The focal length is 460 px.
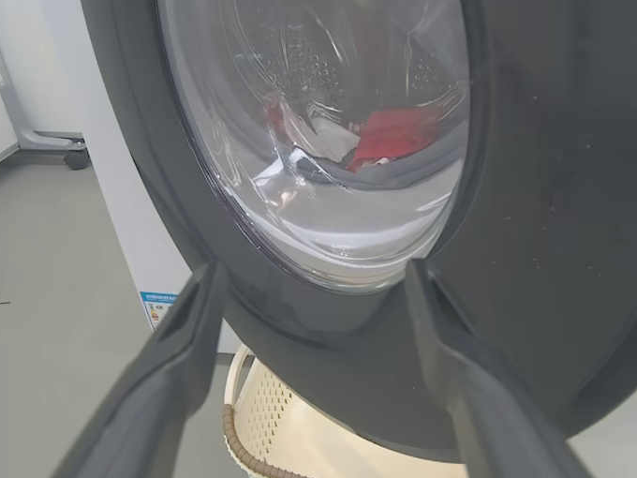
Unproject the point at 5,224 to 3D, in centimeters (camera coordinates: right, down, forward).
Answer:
(-56.1, -2.6, 79.9)

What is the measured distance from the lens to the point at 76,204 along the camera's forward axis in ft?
2.870

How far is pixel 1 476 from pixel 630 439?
740mm

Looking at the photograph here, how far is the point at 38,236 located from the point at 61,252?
0.067m

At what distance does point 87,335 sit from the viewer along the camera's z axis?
634mm

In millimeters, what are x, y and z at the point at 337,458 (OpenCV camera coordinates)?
(23, 253, 536)

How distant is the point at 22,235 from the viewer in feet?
2.569

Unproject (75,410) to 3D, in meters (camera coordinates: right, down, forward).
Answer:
(-0.291, 0.207, 0.545)

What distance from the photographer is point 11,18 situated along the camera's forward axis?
884 mm

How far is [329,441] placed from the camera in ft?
1.810

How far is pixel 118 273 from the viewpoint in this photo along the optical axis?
740 millimetres

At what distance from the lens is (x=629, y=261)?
0.417 feet

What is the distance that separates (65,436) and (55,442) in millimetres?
11

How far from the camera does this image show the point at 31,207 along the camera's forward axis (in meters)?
0.846

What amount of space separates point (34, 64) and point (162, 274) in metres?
0.689

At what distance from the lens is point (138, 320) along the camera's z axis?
0.669m

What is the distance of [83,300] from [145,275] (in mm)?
179

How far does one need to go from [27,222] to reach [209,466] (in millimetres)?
578
